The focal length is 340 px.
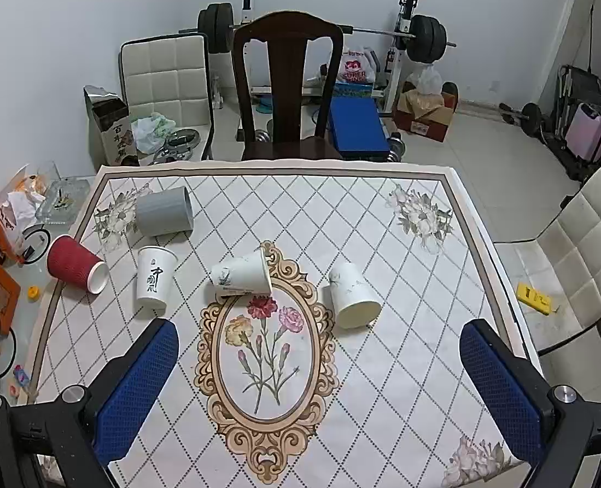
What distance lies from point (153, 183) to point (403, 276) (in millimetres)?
580

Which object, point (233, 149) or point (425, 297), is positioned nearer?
point (425, 297)

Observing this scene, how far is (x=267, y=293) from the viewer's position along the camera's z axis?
563 millimetres

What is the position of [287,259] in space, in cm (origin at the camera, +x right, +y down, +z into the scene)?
(-2.4, 2.8, 60.9)

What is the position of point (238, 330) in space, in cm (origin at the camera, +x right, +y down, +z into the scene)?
(-10.0, 13.8, 52.1)

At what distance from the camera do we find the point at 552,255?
954mm

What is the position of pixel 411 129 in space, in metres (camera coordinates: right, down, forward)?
(0.765, -0.788, 2.149)

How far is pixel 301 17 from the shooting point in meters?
1.04

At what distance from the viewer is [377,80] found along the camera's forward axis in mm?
2151

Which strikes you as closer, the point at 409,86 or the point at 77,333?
the point at 77,333

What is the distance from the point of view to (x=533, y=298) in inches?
34.88

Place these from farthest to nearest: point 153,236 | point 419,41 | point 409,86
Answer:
point 409,86
point 419,41
point 153,236

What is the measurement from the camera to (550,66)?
2.05 metres

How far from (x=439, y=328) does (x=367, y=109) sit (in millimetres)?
1638

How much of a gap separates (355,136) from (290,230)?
1214mm

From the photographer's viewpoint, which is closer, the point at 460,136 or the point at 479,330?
the point at 479,330

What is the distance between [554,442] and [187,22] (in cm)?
253.6

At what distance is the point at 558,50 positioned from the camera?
1903 millimetres

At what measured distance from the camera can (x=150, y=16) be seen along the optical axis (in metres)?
1.36

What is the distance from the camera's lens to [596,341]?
108.2 centimetres

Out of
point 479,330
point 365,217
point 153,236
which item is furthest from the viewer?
point 365,217

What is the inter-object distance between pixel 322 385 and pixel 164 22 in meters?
2.08

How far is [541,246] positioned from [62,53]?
180.7 centimetres
